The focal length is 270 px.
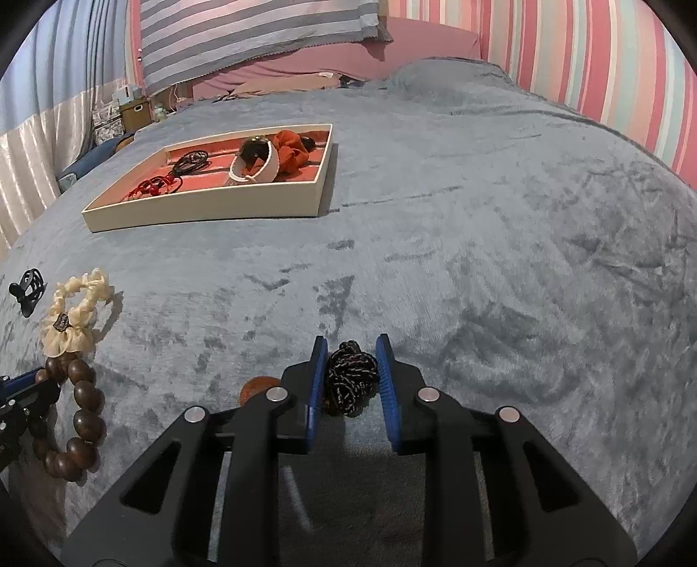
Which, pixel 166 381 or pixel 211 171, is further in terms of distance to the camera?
pixel 211 171

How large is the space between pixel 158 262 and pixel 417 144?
0.406m

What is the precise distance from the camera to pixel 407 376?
0.305 feet

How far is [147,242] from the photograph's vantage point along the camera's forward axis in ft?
0.697

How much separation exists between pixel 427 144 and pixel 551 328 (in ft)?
1.193

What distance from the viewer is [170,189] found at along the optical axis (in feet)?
0.994

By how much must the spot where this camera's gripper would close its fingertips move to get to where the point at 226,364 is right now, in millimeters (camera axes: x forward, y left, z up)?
(2, 68, -11)

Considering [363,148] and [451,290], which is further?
[363,148]

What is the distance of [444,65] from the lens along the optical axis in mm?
1068

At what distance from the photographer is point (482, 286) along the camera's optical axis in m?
0.165

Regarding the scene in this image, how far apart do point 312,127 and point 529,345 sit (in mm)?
415

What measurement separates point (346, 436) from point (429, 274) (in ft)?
0.374

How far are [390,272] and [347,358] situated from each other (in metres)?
0.077

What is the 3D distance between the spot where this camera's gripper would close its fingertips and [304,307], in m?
0.045

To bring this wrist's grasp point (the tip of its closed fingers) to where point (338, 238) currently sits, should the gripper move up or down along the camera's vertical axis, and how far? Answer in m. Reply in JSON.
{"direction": "up", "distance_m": 0.067}

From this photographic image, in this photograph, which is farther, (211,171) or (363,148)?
(363,148)

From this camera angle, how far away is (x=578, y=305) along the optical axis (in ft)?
0.474

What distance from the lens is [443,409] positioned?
0.238 ft

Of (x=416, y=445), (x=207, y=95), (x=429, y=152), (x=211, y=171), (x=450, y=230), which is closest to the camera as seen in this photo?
(x=416, y=445)

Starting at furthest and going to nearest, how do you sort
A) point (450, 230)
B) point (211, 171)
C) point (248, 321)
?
point (211, 171) → point (450, 230) → point (248, 321)

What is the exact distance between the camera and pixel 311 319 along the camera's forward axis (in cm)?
15.4

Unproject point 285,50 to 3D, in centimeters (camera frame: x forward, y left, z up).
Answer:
(121.5, 39.3, 142.9)

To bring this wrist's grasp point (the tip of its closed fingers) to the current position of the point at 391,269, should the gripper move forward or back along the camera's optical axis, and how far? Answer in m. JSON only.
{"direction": "forward", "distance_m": 0.051}

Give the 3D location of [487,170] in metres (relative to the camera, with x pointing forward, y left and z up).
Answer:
(0.294, -0.179, 0.138)

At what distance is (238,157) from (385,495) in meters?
0.343

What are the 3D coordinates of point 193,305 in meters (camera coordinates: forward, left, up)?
(0.160, 0.105, -0.019)

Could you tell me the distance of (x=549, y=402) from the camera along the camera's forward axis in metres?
0.108
